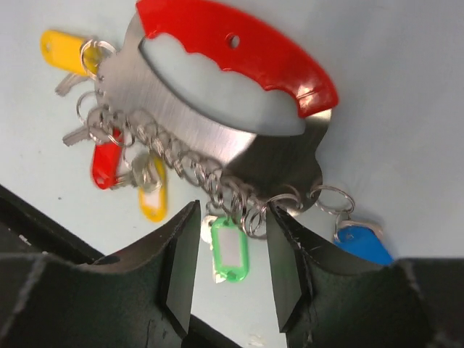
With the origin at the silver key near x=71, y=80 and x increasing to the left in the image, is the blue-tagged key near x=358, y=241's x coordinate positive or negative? Negative
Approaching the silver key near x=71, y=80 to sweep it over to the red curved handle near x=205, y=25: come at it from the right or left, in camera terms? Left
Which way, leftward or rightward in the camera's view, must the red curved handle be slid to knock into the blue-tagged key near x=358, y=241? Rightward
